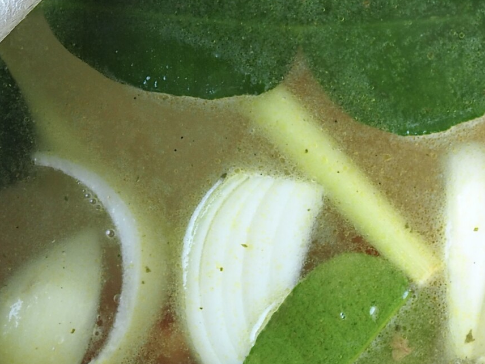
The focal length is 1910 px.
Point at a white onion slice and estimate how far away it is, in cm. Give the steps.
Location: (473, 250)
Endpoints: (471, 142), (473, 357)
Size in pixels = √((473 - 471)² + (357 - 142)²) = 215 px
True size ≈ 4.8 cm
Depth = focal length · true size / size in pixels = 1910 · 4.8 / 215 = 42.6 cm
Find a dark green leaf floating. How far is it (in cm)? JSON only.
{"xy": [349, 25], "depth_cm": 41.8}
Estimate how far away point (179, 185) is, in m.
0.42
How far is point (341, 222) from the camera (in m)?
0.42
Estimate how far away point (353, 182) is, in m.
0.42
